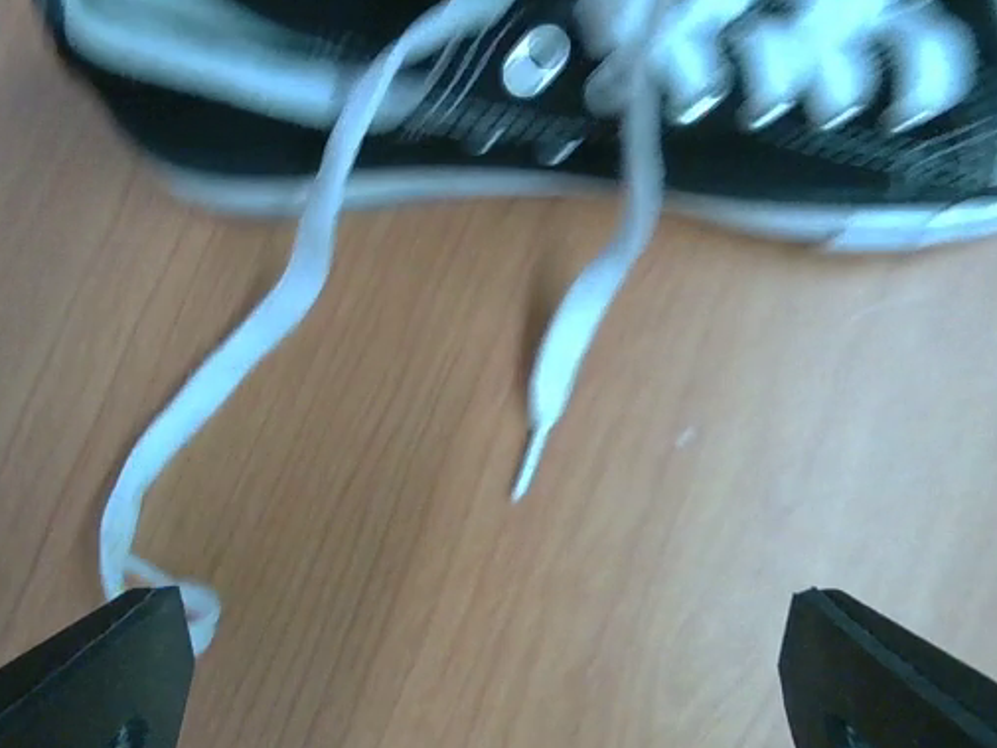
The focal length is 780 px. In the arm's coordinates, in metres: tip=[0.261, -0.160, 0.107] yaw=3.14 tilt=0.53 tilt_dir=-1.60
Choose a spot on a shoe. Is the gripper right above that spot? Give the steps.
Shoe: at (857, 68)
Going straight down, the gripper lands at: (480, 532)
Error right in the picture ≈ 0.076 m
Error up in the picture ≈ 0.098 m
Picture right, in the arm's axes = (cos(yaw), sin(yaw)) = (cos(3.14), sin(3.14)) = (-1.000, 0.002)
Picture up, in the arm's axes = (-sin(yaw), cos(yaw)) = (-0.002, -1.000)
Move = error right * picture right + error up * picture up = 0.076 * (-1.000, 0.002) + 0.098 * (-0.002, -1.000) = (-0.076, -0.098) m
Goal = tip + move = (0.261, -0.160) + (-0.076, -0.098) = (0.185, -0.258) m
Length of the move = sqrt((-0.076)^2 + (-0.098)^2) = 0.124 m
Lined up (within 0.02 m)? 0.124 >= 0.02, so no
